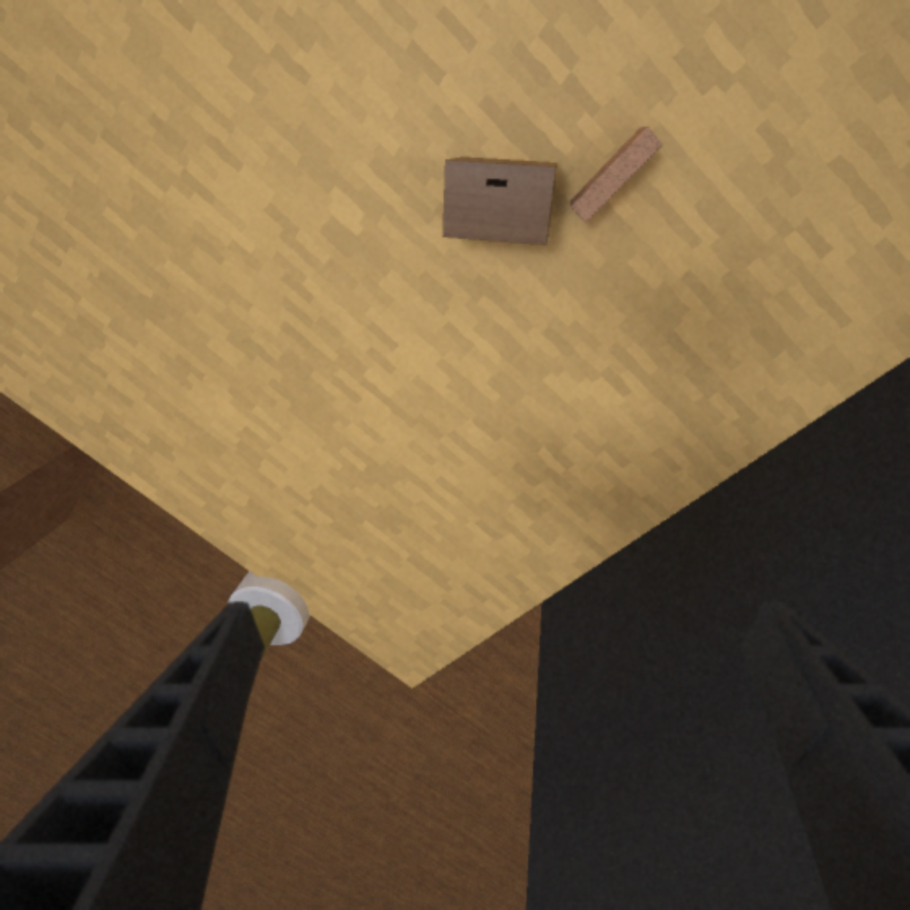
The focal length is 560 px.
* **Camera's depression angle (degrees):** 59
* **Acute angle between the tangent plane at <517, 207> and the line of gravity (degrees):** 90
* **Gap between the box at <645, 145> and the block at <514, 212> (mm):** 12
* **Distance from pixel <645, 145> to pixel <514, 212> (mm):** 86
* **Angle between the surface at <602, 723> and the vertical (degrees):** 0
